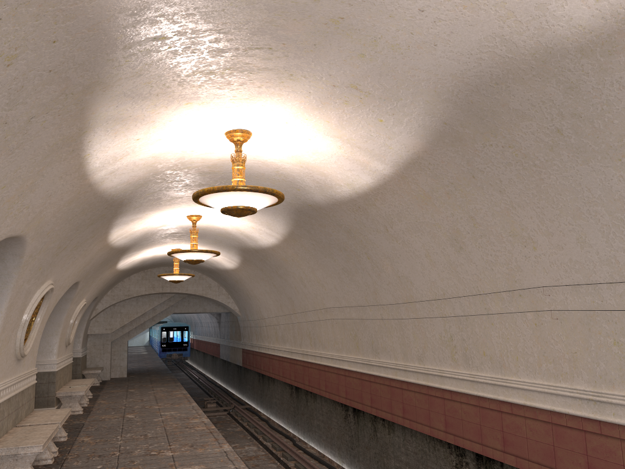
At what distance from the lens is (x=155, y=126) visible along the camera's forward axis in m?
5.31

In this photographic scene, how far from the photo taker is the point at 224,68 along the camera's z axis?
4.42 meters

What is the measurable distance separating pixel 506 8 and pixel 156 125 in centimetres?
335

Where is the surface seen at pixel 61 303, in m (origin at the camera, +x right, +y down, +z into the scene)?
(-5.55, 1.52, 11.99)

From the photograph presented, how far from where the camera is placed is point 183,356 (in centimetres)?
3809

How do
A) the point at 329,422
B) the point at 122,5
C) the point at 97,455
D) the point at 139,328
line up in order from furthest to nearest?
the point at 139,328
the point at 329,422
the point at 97,455
the point at 122,5

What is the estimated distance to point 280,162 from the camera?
7.01 metres

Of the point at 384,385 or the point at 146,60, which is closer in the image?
the point at 146,60

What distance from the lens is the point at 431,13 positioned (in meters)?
3.63

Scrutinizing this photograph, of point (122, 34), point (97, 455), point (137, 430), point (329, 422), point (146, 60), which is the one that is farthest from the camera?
point (329, 422)

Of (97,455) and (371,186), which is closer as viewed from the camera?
(371,186)

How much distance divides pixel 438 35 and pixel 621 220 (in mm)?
2008

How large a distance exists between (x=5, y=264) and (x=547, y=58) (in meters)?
5.89

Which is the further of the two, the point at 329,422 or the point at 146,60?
the point at 329,422

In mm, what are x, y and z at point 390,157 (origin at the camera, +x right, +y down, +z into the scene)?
(839, -826, 5791)

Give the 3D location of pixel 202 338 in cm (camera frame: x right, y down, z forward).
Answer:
(-662, 625, 3269)

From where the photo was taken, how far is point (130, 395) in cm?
1524

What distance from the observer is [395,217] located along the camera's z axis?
687 cm

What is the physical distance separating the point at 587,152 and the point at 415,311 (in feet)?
13.4

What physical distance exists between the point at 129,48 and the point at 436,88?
7.82 ft

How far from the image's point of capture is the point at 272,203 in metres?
6.05

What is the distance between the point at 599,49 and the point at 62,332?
12.3 metres

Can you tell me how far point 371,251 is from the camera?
8112mm
